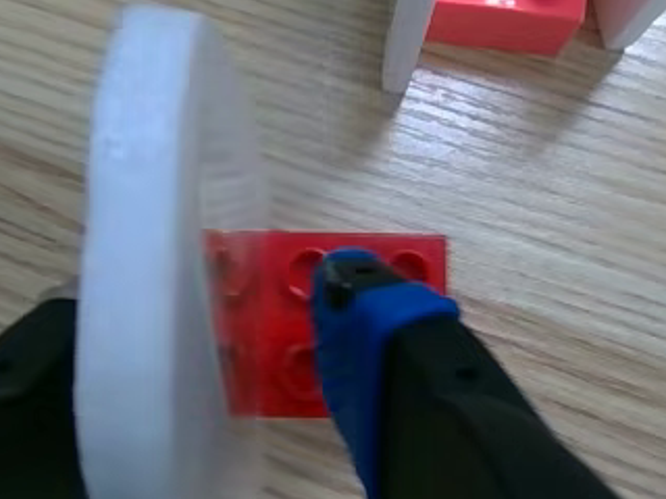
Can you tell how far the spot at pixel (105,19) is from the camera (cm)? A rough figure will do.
Around 18 cm.
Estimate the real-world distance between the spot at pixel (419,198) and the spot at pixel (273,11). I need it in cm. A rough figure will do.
Around 5 cm.
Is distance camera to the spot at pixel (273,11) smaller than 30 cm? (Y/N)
Y.
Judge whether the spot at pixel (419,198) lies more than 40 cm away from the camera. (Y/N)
N.
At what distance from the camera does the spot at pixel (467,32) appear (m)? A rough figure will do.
Around 0.17 m.
